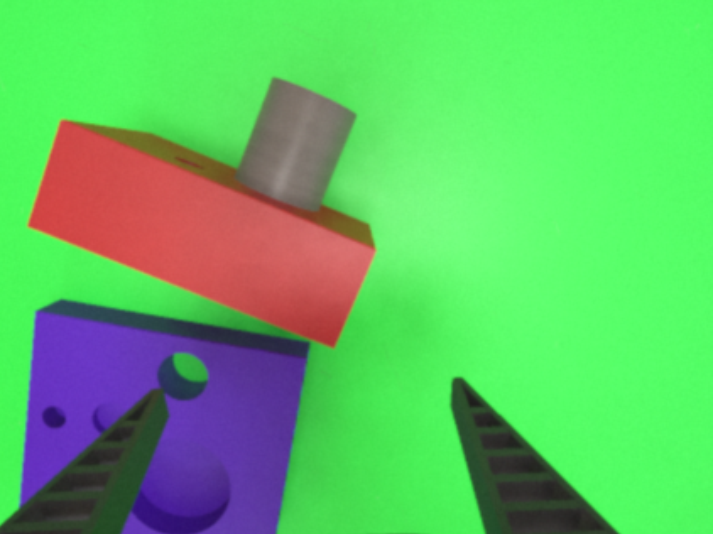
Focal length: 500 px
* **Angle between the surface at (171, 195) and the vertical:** 90°
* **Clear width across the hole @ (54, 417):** 0.4 in
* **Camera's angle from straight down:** 12°
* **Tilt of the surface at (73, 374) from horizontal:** 0°
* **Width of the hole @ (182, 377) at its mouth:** 0.8 in
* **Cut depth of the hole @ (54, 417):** 0.4 in
